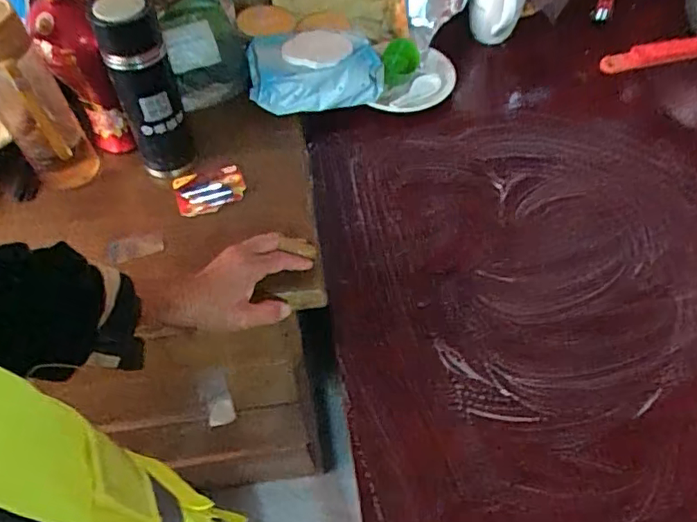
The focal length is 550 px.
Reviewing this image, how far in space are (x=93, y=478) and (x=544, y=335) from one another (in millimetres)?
450

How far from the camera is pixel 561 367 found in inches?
22.28

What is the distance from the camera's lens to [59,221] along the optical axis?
2.254 feet

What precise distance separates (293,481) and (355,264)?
779 millimetres

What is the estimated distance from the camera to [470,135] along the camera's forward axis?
30.25 inches

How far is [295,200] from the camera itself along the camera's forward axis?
2.232 feet

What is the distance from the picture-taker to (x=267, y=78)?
2.416 ft

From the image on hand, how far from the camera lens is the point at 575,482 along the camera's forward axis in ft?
1.611

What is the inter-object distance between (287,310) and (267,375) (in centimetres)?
19.4

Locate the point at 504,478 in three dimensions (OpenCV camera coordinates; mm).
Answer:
(140, 195, 497)

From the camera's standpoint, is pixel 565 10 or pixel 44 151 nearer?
pixel 44 151

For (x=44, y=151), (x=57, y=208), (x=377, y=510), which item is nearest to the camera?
(x=377, y=510)

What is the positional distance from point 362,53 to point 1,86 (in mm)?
443

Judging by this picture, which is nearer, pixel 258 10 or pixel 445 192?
pixel 445 192

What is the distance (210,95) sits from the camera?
0.761 m

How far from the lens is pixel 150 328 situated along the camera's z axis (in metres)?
0.585

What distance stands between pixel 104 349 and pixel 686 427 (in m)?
0.553

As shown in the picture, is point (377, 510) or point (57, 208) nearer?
point (377, 510)

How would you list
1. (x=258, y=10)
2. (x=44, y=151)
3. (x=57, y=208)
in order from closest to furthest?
(x=44, y=151), (x=57, y=208), (x=258, y=10)

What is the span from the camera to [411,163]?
30.08 inches

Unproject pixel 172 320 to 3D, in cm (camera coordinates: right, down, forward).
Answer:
(-17.7, 6.0, 55.5)

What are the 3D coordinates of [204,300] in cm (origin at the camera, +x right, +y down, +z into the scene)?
(-14.1, 3.9, 54.0)

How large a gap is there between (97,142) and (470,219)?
0.490 metres
